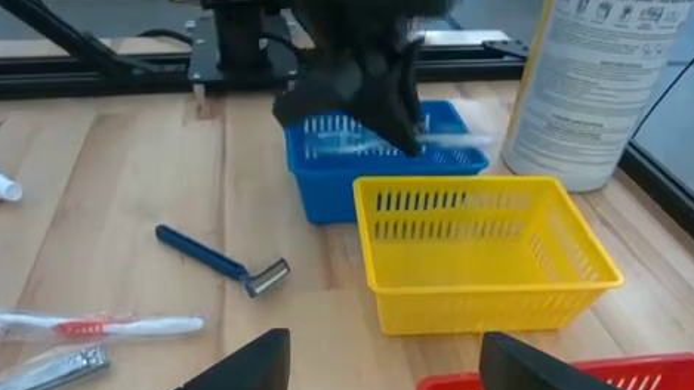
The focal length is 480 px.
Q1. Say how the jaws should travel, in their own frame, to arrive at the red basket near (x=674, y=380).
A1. right 15.8 cm, then down 8.6 cm, then forward 11.5 cm

